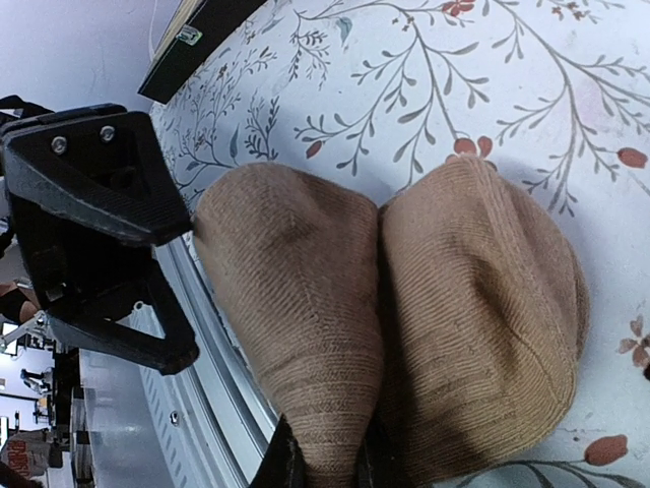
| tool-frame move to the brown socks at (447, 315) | right 0.02 meters, up 0.04 meters, back 0.00 meters |
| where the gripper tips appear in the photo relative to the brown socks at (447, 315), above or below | below |
